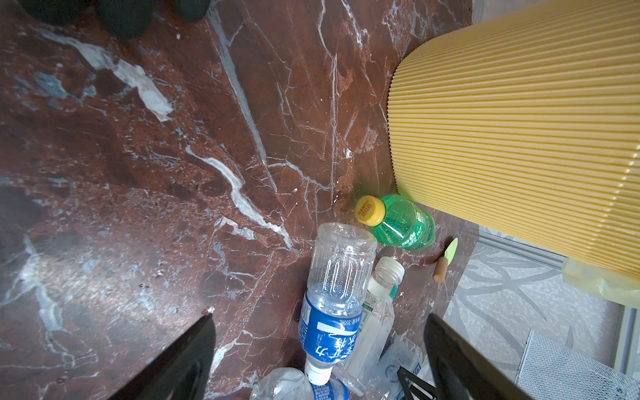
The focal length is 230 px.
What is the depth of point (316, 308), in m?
0.222
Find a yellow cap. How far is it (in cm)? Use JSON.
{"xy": [370, 210], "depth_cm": 24.4}
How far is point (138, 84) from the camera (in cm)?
12.7
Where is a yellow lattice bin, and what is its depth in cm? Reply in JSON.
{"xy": [514, 97], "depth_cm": 18.8}
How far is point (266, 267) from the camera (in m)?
0.216
